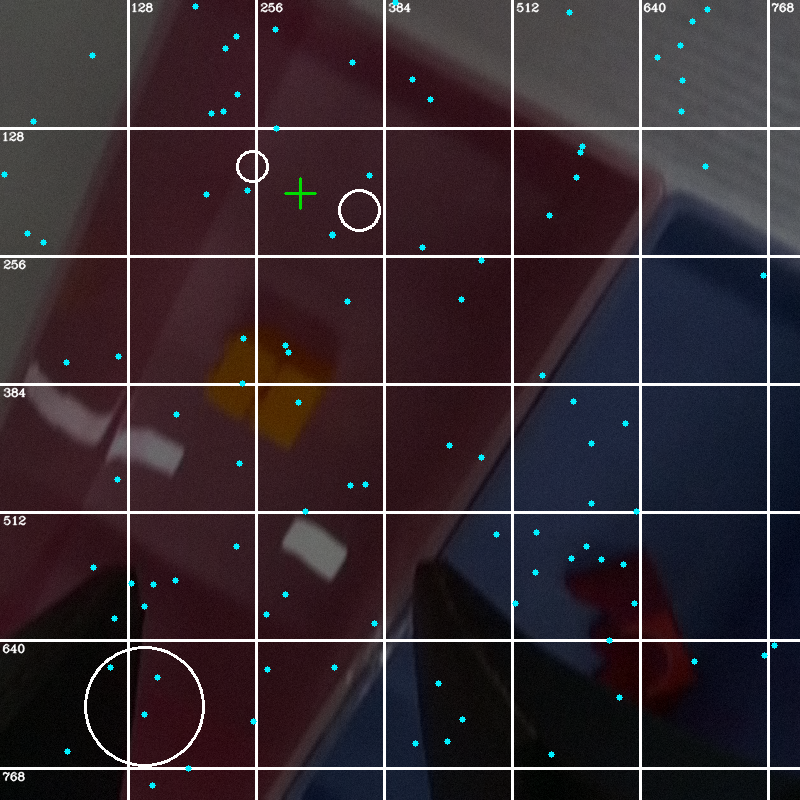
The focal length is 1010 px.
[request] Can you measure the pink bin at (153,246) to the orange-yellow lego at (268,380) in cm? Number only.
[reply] 3.7
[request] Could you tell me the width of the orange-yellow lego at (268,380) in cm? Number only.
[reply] 2.2
